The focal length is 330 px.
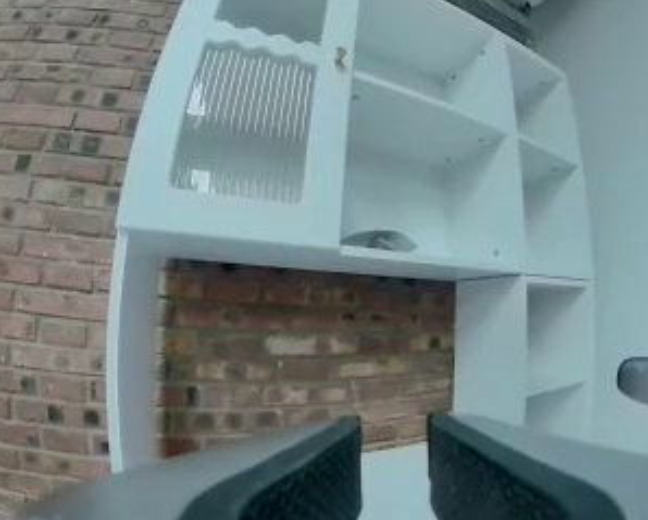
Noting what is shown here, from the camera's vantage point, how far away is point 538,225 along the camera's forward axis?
31.80 inches

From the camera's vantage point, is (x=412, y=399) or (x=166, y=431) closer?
(x=166, y=431)

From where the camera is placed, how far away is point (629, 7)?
704 millimetres

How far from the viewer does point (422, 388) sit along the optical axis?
0.82 m

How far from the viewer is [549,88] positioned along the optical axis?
0.78 m

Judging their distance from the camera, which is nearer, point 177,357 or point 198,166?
point 198,166

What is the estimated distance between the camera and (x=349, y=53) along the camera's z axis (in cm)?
49.9

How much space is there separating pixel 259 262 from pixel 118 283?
0.942ft

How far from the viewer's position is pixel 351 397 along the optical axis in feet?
2.50

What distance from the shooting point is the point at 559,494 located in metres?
0.05

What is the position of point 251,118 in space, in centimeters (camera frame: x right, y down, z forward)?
(-10.9, -20.2, 45.5)

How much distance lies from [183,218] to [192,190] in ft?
0.13

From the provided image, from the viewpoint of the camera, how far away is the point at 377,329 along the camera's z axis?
80.1cm

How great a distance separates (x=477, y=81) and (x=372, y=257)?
60.5 cm

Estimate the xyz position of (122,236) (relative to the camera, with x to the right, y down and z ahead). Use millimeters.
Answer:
(-259, -29, 400)

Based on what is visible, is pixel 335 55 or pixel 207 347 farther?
pixel 207 347

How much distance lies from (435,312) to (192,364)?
614 mm

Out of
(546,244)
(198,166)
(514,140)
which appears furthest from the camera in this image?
(546,244)

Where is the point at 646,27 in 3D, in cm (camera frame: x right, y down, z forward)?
(109.7, -83.1, 65.5)

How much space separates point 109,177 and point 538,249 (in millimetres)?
1089

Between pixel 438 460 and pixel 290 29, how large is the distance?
60.7 centimetres

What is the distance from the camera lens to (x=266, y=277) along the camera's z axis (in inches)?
29.06

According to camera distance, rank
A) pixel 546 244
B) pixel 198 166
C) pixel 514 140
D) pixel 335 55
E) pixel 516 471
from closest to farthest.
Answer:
pixel 516 471 → pixel 198 166 → pixel 335 55 → pixel 514 140 → pixel 546 244
